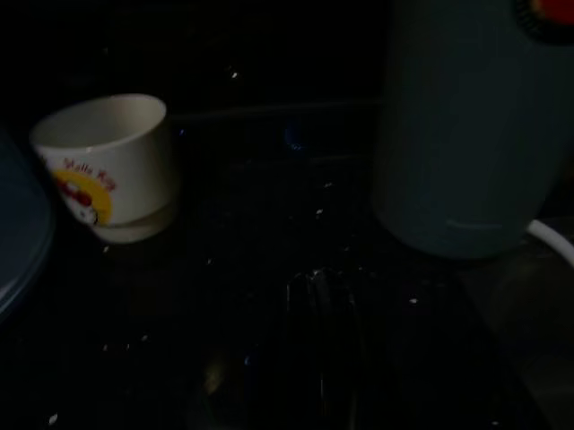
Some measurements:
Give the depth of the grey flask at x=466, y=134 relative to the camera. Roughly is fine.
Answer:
About 7 inches
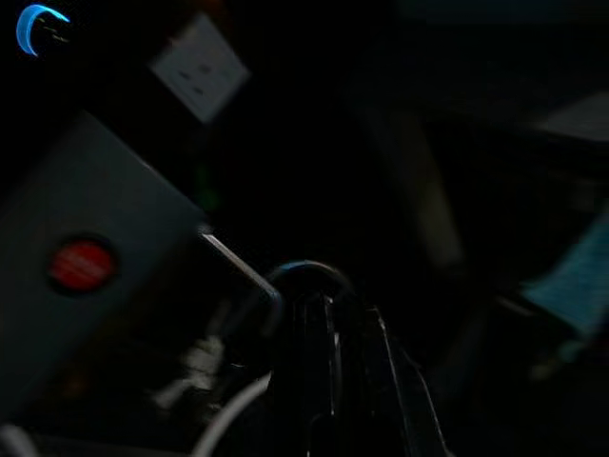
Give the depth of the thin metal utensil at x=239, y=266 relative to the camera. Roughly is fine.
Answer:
About 14 inches
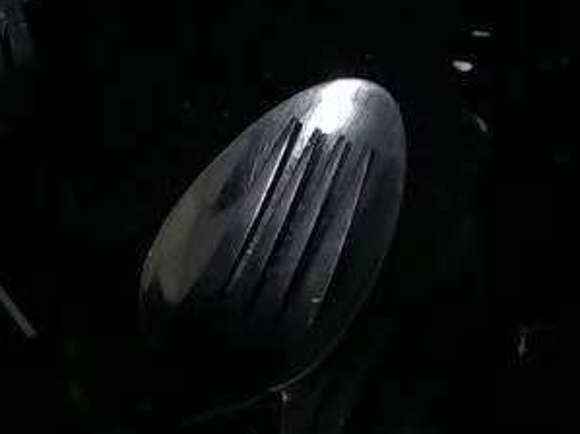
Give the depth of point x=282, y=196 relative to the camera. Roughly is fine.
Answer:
About 6 inches
